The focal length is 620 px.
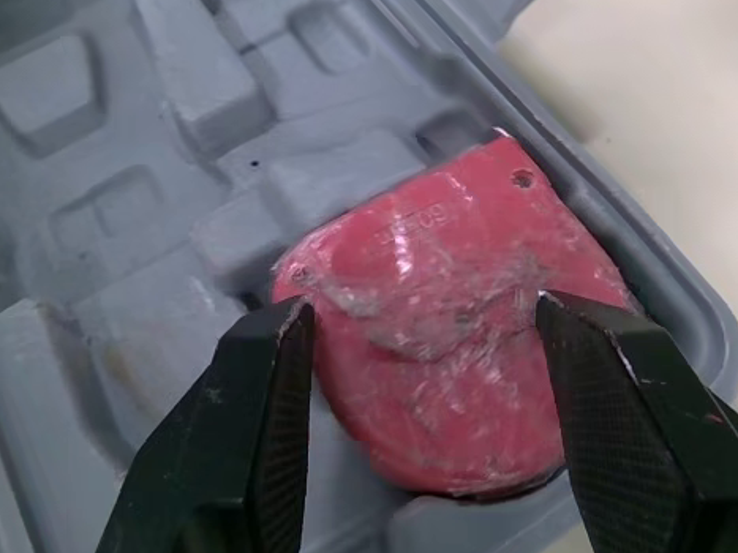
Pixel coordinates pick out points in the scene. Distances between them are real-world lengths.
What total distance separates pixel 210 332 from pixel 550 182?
7.4 cm

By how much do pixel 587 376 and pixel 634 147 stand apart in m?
0.068

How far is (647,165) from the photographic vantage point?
0.134 metres

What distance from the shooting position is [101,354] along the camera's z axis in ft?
0.396

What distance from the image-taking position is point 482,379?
0.344ft

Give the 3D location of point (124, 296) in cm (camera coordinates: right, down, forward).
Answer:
(-5.0, 0.4, 12.7)

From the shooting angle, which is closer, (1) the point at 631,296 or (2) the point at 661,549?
(2) the point at 661,549

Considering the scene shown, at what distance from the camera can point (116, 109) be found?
14.8cm

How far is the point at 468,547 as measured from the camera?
9.4cm

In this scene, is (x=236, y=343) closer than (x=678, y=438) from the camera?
No

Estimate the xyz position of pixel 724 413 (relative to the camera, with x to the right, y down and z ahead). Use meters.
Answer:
(0.039, 0.015, 0.067)

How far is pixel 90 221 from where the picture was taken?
136mm

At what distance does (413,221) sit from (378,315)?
0.020m

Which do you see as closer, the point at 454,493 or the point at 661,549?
the point at 661,549

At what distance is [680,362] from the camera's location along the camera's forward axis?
7.4cm

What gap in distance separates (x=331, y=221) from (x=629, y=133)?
0.236ft

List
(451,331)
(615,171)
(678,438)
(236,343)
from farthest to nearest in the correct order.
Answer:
(615,171)
(451,331)
(236,343)
(678,438)

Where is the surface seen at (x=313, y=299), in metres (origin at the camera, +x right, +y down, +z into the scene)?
(-0.010, 0.004, 0.111)

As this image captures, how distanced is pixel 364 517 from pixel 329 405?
0.020 meters

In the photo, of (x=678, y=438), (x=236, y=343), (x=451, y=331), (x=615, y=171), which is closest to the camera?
(x=678, y=438)

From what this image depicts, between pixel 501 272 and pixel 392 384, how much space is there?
2.8cm

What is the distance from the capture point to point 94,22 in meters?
0.160

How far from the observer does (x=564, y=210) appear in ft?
0.385
